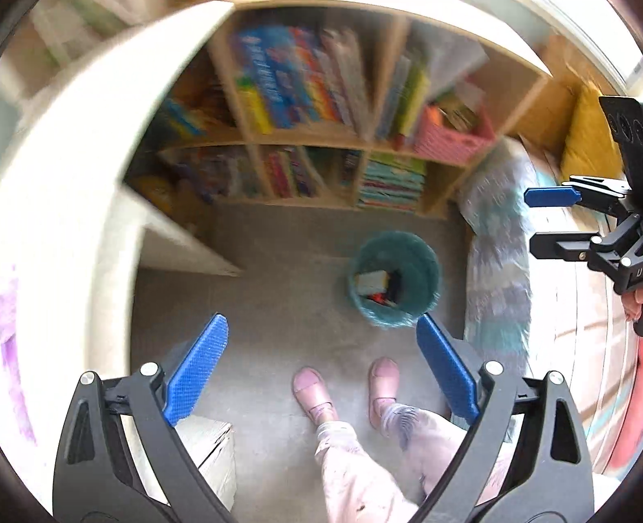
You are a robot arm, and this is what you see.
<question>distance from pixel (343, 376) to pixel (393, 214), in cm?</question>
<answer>59.9</answer>
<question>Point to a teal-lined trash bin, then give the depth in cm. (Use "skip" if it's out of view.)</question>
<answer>(397, 278), 74.5cm</answer>
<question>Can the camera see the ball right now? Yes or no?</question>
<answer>No.</answer>
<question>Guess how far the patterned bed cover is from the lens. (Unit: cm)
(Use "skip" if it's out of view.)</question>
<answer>53.5</answer>
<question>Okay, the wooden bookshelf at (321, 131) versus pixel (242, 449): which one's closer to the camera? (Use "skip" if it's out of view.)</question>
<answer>wooden bookshelf at (321, 131)</answer>
